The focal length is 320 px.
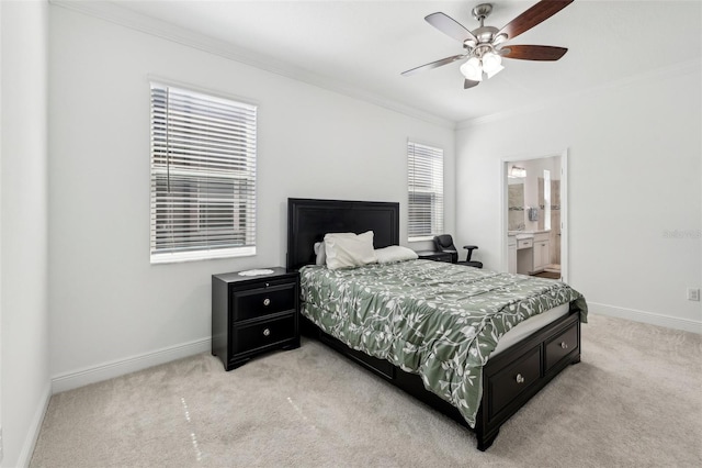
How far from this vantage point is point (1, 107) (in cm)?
123

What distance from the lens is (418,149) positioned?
487 centimetres

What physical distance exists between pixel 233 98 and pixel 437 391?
9.64ft

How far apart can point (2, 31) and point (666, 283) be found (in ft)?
17.9

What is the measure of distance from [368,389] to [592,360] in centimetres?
194

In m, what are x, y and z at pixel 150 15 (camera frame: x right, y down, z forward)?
(-1.59, -1.73, 2.51)

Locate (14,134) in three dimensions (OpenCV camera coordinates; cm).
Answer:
(-151, -45, 142)

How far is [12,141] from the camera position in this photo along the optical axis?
1.39 meters

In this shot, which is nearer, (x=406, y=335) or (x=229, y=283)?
(x=406, y=335)

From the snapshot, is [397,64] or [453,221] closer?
[397,64]

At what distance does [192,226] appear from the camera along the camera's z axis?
110 inches

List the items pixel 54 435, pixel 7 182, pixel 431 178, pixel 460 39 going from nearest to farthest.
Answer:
pixel 7 182 → pixel 54 435 → pixel 460 39 → pixel 431 178

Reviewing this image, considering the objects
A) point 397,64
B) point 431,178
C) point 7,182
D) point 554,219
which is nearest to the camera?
point 7,182

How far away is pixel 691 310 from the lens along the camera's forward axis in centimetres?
330

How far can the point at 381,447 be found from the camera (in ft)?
5.45

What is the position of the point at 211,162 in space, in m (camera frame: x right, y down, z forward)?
(-1.27, -0.65, 2.88)

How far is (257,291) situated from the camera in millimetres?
2643

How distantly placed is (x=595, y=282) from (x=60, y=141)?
217 inches

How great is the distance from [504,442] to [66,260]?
3031 mm

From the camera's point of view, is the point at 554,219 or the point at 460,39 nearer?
the point at 460,39

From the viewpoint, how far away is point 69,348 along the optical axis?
2.25 metres

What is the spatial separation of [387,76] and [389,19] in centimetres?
105

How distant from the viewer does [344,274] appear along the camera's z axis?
2.90 metres
